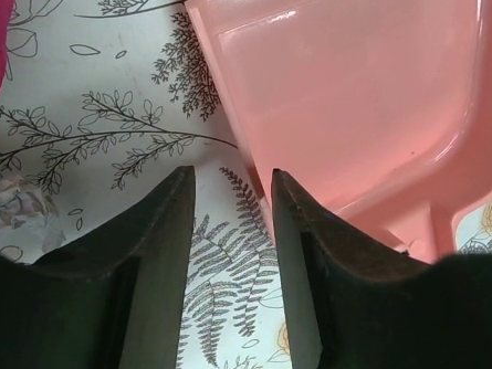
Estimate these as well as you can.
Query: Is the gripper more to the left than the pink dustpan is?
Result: Yes
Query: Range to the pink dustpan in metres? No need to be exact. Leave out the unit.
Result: 0.18
